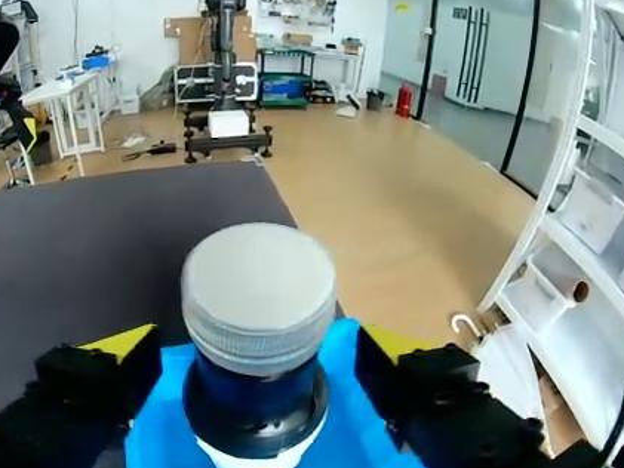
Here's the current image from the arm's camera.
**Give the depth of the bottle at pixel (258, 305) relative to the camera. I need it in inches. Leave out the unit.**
2.5

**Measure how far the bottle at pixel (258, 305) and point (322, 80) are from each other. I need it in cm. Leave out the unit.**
456.8

